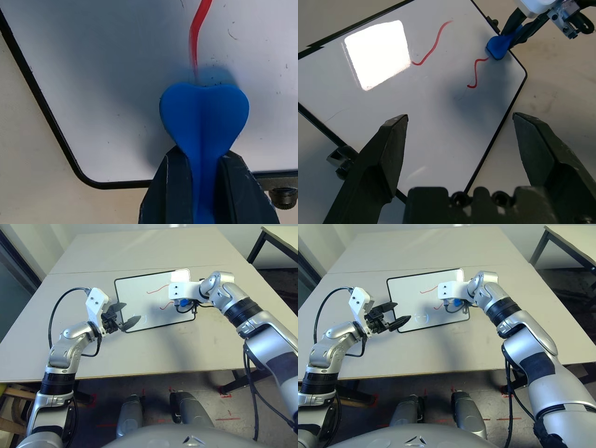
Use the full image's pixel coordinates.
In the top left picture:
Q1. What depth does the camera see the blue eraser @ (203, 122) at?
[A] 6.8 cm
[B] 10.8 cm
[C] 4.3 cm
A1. B

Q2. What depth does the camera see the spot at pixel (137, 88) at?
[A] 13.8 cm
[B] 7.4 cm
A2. A

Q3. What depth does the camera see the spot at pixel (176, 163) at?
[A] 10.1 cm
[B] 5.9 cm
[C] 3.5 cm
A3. A

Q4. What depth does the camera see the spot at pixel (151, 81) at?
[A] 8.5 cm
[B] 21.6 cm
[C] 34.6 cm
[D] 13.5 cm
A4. D

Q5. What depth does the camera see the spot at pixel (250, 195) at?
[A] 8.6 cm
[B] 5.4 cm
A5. A

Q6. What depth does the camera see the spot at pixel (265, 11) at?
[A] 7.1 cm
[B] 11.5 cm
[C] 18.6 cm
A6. B

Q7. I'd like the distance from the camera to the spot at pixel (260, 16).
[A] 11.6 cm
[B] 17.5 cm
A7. A

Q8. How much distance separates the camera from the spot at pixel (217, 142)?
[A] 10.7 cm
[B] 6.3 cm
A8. A

